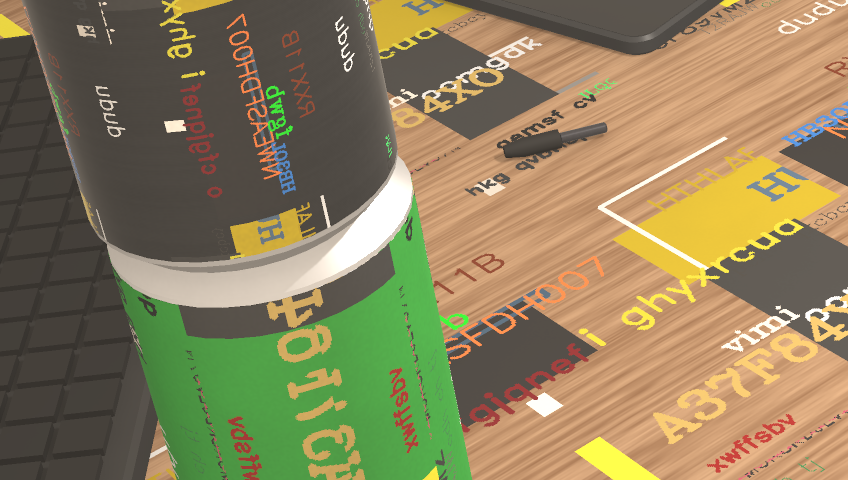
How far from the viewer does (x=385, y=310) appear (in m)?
0.349

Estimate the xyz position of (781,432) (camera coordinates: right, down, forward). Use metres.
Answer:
(0.106, 0.057, 0.623)

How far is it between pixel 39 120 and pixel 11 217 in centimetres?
6.9

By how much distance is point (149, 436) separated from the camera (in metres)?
0.663

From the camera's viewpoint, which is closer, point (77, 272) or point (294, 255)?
point (294, 255)

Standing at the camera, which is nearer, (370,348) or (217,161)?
(217,161)

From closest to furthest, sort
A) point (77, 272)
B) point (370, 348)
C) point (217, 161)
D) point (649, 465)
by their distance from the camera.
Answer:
point (217, 161) → point (370, 348) → point (649, 465) → point (77, 272)

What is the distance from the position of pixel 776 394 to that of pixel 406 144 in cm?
21.1

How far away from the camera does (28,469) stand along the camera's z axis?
0.641m

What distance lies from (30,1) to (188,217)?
0.134 ft

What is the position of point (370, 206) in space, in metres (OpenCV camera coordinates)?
(-0.009, -0.006, 0.346)

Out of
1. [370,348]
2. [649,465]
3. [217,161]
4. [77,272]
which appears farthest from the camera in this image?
[77,272]

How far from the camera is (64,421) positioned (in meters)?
0.658

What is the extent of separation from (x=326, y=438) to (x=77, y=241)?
407 millimetres

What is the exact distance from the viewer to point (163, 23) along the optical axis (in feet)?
1.008

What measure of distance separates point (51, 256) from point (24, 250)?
0.010 meters

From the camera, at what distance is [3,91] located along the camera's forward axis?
848 millimetres

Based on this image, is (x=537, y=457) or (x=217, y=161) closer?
(x=217, y=161)

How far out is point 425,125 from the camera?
0.805 meters

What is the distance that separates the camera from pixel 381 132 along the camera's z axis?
34.0cm

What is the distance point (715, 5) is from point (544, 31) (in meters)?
0.069

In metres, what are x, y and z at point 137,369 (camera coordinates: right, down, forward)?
(-0.093, 0.042, 0.680)

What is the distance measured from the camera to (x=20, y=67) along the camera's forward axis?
0.864 meters
